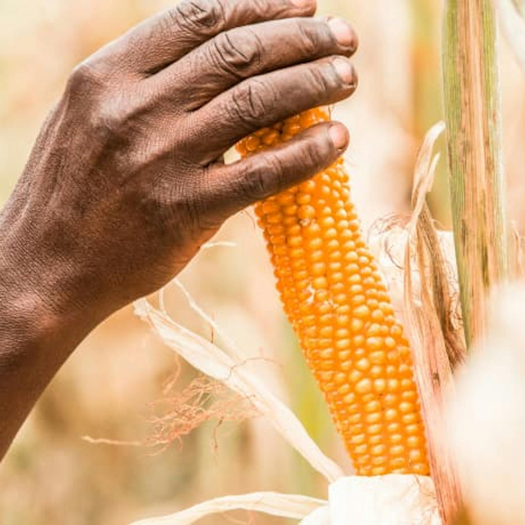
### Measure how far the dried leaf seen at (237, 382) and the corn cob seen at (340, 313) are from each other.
10.6cm

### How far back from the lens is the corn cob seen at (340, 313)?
66.1cm

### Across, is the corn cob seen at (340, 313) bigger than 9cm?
no

